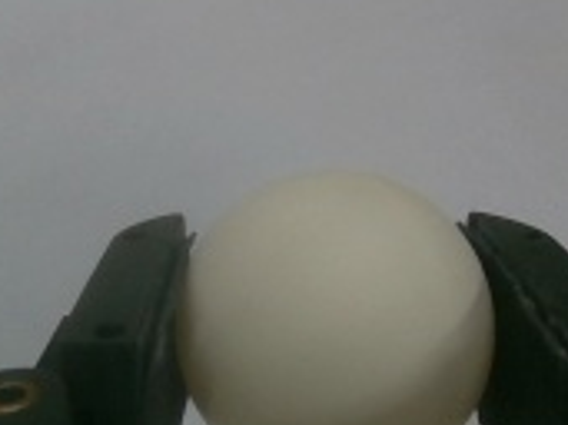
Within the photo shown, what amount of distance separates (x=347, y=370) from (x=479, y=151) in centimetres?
21.8

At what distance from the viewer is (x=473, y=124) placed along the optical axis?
0.285 meters

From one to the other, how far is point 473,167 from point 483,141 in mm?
15

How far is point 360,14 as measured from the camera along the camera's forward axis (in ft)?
0.989

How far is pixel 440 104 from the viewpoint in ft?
0.937

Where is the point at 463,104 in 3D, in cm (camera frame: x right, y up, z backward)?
(7.0, 4.2, -28.9)

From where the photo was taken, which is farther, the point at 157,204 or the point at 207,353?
the point at 157,204

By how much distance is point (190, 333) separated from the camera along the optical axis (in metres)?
0.086

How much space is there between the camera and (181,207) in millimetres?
230

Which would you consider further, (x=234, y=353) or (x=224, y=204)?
(x=224, y=204)

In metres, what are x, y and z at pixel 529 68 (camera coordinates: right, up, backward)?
(0.104, 0.061, -0.312)

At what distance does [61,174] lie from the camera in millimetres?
225

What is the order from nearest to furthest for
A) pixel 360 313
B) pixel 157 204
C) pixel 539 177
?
pixel 360 313 → pixel 157 204 → pixel 539 177

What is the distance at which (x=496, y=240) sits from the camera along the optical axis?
9.2 cm

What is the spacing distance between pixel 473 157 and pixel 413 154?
0.97 inches

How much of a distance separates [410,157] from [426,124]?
0.062 ft

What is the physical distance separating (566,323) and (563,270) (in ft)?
0.041

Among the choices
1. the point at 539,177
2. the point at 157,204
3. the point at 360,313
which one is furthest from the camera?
the point at 539,177

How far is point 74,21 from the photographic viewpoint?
0.259 metres

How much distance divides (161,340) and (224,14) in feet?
0.725

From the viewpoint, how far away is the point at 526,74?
309 mm

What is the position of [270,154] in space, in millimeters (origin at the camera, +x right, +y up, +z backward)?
(-5, 20, -251)
